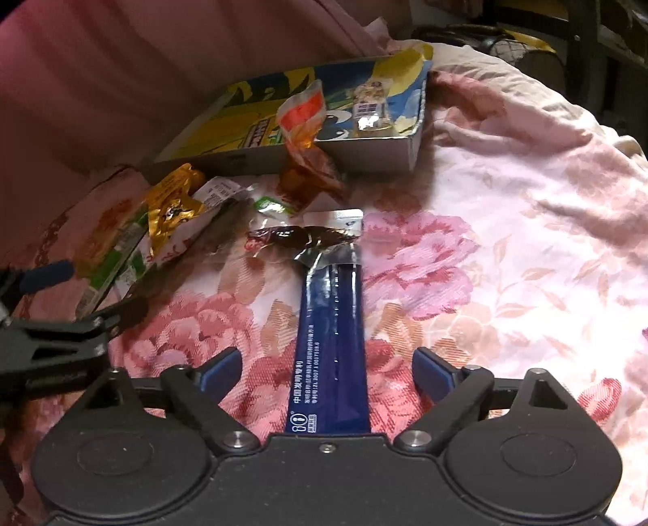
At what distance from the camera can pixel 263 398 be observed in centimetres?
15.8

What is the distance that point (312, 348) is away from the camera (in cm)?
16.2

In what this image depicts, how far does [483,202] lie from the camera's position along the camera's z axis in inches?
8.48

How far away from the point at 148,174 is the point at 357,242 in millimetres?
311

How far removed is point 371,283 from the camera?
0.619ft

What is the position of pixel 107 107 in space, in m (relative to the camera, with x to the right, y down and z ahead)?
(-0.390, -0.307, 0.365)

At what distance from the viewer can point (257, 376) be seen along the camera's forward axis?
0.540ft

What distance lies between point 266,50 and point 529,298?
0.51m

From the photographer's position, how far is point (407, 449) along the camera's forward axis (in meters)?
0.06

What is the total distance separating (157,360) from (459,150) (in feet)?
1.03

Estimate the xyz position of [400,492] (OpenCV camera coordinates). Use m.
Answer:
(0.013, 0.037, 0.043)

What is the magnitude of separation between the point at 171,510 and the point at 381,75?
0.47 metres

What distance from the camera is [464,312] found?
6.47 inches

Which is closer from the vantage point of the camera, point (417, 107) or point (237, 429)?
point (237, 429)

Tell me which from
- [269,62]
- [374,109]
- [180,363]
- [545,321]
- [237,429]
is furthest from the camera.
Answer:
[269,62]

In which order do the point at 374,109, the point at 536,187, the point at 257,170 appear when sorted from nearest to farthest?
the point at 536,187
the point at 374,109
the point at 257,170

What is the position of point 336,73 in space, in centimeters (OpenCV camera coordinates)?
(1.3, -30.6, 37.4)

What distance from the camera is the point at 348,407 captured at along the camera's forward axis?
140 millimetres

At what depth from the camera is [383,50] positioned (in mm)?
354

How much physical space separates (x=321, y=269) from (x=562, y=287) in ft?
0.54

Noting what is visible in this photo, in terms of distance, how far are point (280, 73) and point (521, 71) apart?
37.8 cm

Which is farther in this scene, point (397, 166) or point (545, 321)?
point (397, 166)

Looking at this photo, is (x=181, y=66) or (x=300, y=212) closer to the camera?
(x=300, y=212)
